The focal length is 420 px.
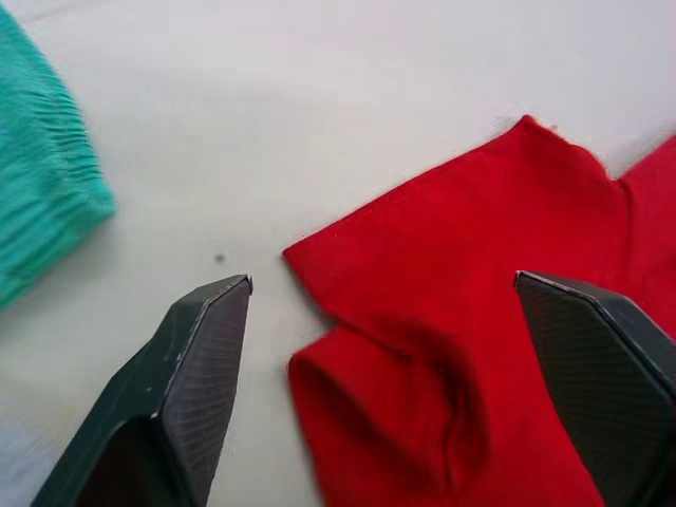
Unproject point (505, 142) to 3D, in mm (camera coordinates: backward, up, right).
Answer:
(-178, 47, 72)

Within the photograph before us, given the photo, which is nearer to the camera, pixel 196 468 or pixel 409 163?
pixel 196 468

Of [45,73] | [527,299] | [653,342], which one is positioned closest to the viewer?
[653,342]

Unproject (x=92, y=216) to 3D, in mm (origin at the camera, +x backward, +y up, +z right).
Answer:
(-120, 11, -72)

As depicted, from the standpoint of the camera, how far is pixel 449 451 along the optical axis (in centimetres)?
10.5

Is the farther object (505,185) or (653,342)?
(505,185)

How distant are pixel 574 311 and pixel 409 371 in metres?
0.056

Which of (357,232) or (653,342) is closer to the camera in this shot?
(653,342)

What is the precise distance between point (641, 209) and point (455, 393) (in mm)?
123

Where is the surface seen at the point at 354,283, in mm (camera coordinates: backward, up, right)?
(-137, -10, 5)

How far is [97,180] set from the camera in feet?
0.416

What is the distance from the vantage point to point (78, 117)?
0.454 ft

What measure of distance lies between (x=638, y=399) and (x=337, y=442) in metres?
0.074

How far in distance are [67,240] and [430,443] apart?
114mm

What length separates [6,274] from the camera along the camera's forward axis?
0.345 feet

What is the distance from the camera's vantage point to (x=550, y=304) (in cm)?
8.3

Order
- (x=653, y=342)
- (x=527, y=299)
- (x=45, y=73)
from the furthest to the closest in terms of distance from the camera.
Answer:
(x=45, y=73)
(x=527, y=299)
(x=653, y=342)

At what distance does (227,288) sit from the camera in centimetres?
8.5

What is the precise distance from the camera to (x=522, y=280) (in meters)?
0.096

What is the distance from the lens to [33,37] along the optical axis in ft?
0.500

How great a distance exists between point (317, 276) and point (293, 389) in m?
0.037

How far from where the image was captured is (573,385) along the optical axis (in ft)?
0.250

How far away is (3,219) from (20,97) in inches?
1.70
